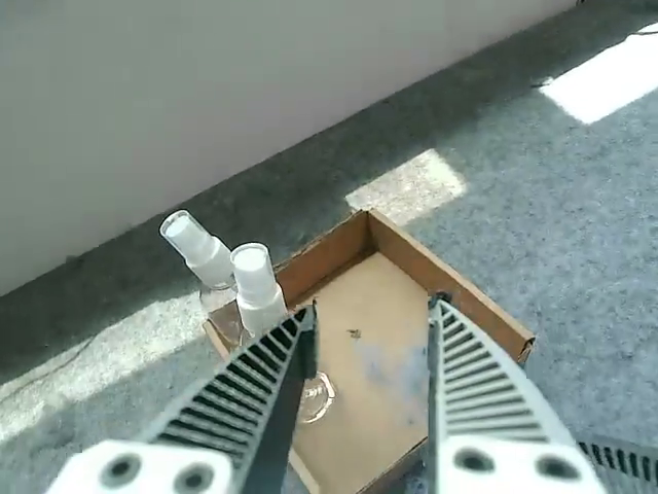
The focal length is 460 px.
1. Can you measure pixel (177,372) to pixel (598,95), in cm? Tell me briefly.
In the real scene, pixel (177,372) and pixel (598,95) are separated by 46.1cm, point to point.
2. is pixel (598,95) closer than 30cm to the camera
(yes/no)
No.
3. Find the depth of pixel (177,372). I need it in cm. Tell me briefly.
Measured from the camera, pixel (177,372) is 34.8cm away.
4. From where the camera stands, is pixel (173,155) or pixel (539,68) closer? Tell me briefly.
Of pixel (173,155) and pixel (539,68), the one in front from the camera's view is pixel (173,155).
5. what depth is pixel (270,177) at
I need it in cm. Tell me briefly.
From where the picture was taken, pixel (270,177) is about 46.9cm away.
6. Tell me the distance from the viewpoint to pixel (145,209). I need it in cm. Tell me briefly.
The depth of pixel (145,209) is 45.6cm.
